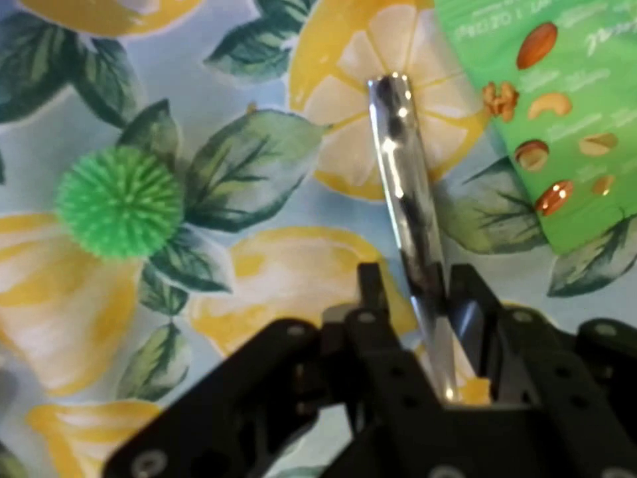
Point (44, 242) appears at a camera distance of 17 cm.
Out of point (228, 421) and point (78, 73), closest to the camera is point (228, 421).
Point (611, 87) has a depth from the camera of 15 cm.
The scene depth at point (95, 135) is 18 cm.
Seen from the camera, point (306, 417) lies at a depth of 12 cm.
The 3D distance between point (44, 242) and point (611, 87) comes to 20 cm.
The vector from point (500, 183) to point (78, 73) has a length of 15 cm.
